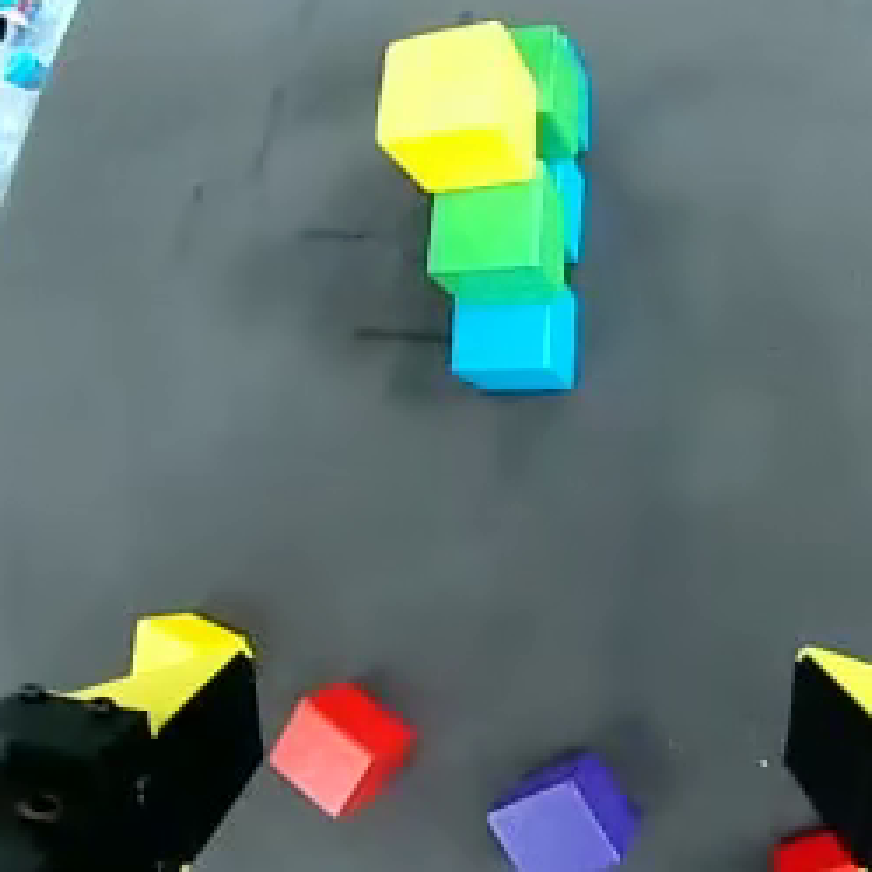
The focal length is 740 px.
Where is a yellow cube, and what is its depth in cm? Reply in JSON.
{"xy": [460, 85], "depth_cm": 16.0}
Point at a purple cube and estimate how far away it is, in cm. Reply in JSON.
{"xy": [569, 821], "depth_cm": 17.7}
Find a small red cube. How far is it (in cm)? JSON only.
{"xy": [341, 744], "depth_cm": 20.2}
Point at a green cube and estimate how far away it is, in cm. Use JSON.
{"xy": [544, 50], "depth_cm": 18.9}
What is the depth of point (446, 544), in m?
0.233
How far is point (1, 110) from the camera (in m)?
1.034
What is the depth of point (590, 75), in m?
0.249
